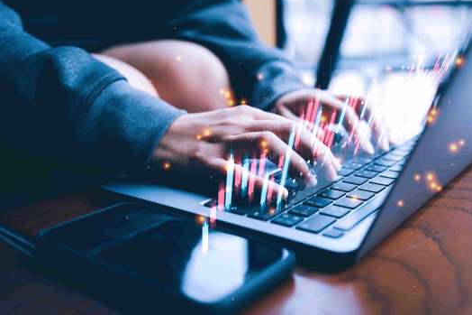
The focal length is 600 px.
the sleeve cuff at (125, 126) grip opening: 8.1 centimetres
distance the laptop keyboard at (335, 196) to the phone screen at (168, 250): 14.6 centimetres
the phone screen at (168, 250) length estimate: 15.5 centimetres
